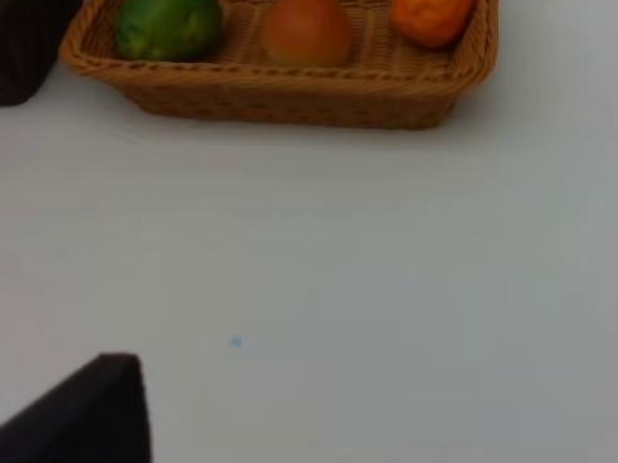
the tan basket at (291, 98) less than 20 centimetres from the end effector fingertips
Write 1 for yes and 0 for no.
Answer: 0
